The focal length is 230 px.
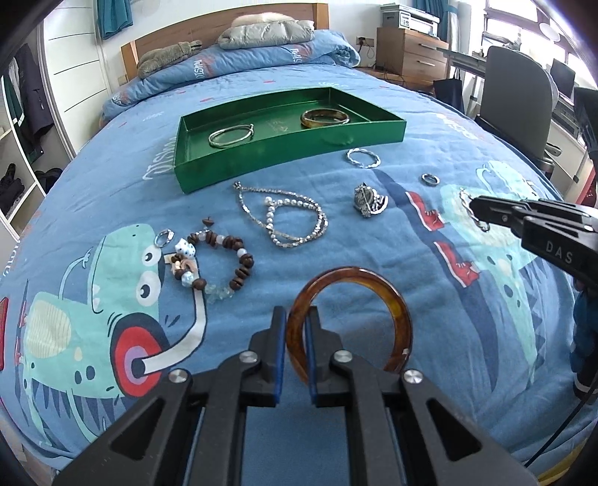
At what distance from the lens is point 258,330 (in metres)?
0.142

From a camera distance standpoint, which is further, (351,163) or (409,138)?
(409,138)

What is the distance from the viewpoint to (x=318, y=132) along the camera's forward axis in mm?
227

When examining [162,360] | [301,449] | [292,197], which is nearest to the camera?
[301,449]

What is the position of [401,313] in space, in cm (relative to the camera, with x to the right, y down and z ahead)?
(5.9, 3.4, 11.5)

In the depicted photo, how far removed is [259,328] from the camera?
143 millimetres

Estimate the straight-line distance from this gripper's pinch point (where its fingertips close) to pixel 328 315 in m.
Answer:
0.026

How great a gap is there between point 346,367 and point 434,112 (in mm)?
599

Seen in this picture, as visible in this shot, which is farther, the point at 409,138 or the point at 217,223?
the point at 409,138

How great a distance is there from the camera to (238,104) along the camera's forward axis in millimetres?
346

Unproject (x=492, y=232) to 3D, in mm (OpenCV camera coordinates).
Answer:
(209, -21, 178)

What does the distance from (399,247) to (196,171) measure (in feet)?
0.669

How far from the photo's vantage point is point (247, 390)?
6.3 cm

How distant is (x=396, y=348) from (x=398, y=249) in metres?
0.083

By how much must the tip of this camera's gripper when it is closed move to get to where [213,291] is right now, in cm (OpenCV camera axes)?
(-6.1, -0.5, 2.9)

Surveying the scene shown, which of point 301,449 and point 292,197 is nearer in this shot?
point 301,449

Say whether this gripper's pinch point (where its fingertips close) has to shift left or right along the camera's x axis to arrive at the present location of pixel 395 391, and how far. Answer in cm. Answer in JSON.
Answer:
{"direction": "right", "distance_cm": 3.3}

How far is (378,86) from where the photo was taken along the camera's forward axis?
22.79 inches

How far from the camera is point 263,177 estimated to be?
228mm

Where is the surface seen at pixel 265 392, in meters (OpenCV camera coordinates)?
(-0.010, 0.045, 0.063)

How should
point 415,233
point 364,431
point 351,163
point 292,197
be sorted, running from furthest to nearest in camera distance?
point 351,163
point 292,197
point 415,233
point 364,431

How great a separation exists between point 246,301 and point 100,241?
20.3cm

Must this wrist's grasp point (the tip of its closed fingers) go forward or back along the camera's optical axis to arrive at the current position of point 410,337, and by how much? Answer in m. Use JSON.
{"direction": "back", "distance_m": 0.021}

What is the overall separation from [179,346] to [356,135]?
28.1 centimetres

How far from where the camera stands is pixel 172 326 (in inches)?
5.72

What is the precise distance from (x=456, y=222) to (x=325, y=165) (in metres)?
0.151

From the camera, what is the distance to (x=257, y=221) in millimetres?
189
